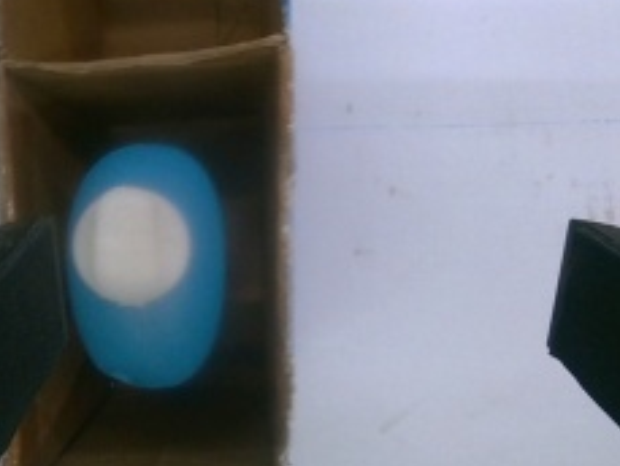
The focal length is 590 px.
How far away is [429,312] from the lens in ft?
1.256

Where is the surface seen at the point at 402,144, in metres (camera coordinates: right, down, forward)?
(0.058, -0.057, 0.387)

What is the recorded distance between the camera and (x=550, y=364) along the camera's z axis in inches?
15.37

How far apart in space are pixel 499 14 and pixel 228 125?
0.655 feet

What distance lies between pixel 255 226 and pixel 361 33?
0.148 metres

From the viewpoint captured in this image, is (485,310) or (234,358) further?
(485,310)

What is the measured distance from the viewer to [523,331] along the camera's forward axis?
38.9 centimetres

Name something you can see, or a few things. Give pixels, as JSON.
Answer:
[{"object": "blue bottle", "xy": [144, 266]}, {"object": "cardboard box", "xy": [269, 150]}]

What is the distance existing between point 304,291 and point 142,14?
19.5 cm

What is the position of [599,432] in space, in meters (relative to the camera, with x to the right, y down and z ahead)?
(0.178, 0.123, 0.391)

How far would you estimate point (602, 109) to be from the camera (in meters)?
0.404

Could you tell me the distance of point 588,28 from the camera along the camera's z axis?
40.6cm

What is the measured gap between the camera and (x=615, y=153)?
40.3 centimetres

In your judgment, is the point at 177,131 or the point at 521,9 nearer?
the point at 177,131

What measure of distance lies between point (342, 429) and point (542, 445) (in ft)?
0.410

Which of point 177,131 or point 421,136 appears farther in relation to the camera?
point 421,136

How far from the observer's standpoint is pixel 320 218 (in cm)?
37.8

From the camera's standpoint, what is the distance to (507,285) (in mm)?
390
